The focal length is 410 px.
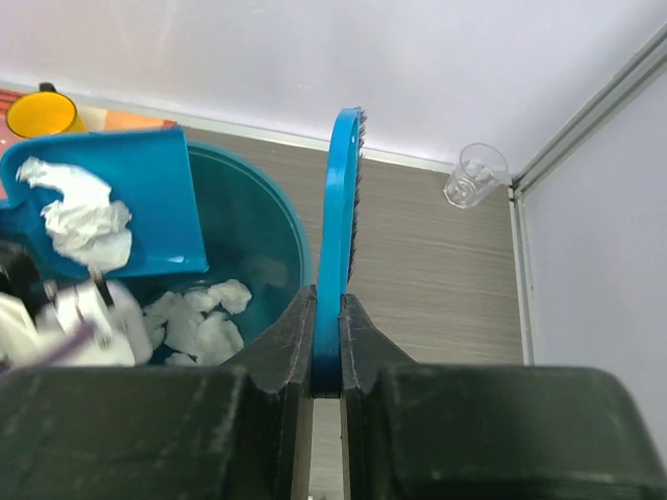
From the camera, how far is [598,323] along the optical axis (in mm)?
539

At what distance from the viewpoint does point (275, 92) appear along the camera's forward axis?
0.648 meters

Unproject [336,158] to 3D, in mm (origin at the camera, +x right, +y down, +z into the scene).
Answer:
(0, -34, 153)

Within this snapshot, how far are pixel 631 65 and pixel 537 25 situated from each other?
0.491 ft

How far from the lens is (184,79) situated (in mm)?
643

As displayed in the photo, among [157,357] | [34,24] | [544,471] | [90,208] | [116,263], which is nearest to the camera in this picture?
[544,471]

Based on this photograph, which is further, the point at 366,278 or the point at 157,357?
the point at 366,278

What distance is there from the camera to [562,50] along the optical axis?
53.6 cm

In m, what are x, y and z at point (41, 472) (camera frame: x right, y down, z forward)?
(-0.021, 0.016, 0.030)

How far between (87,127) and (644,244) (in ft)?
2.682

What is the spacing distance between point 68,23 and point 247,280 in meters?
0.461

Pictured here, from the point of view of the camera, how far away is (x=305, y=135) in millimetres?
726

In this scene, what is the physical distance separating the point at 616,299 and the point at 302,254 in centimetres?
42.7

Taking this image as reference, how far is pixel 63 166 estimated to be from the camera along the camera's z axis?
0.270m

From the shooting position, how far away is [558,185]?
26.71 inches

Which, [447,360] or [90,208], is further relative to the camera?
[447,360]

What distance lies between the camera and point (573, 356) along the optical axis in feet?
1.870

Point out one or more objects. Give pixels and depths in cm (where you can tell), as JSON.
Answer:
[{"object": "clear glass", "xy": [474, 174]}, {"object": "blue brush", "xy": [339, 208], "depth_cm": 14.1}]
